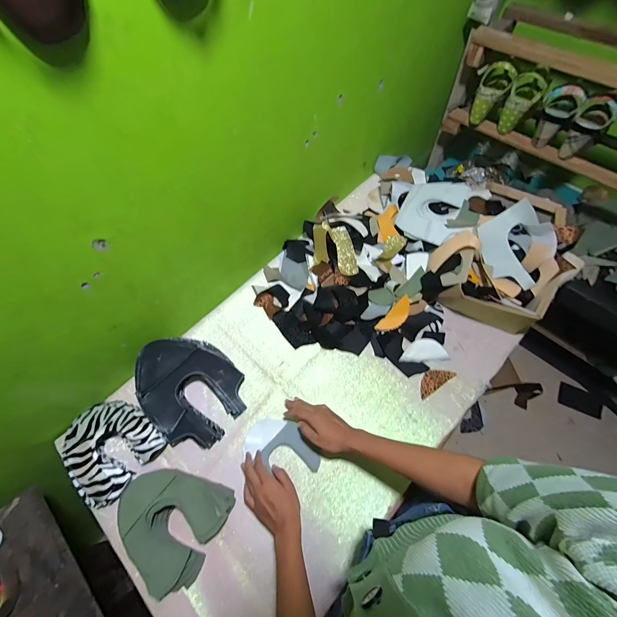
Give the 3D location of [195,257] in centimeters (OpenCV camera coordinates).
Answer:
(-24.5, -11.0, 65.2)

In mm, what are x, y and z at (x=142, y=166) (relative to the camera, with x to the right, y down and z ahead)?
(-257, -220, 467)

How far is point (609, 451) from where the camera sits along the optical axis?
4.237ft

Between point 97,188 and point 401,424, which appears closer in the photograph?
point 97,188

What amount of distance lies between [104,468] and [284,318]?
18.63 inches

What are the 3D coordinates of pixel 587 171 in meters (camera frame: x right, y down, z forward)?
(0.737, -0.362, 0.797)

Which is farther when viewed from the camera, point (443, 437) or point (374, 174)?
point (374, 174)

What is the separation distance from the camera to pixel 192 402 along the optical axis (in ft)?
2.22

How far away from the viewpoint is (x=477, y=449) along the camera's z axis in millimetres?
1274

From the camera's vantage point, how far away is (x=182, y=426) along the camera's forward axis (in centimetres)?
64.0

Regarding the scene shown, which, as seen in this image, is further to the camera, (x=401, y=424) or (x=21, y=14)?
(x=401, y=424)

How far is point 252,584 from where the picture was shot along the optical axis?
1.828 ft

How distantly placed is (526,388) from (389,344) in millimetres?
1060

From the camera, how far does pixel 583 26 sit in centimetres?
73.8

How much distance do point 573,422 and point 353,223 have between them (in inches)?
54.58

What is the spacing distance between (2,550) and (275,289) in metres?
0.75

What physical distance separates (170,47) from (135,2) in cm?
5.5

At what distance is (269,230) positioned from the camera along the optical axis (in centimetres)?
78.3

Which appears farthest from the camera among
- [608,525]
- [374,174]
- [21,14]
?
[374,174]

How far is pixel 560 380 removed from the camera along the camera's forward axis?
140.0 cm

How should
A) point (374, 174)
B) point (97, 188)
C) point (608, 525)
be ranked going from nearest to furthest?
1. point (608, 525)
2. point (97, 188)
3. point (374, 174)

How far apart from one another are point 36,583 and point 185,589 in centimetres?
27.8

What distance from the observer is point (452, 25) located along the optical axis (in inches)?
32.40
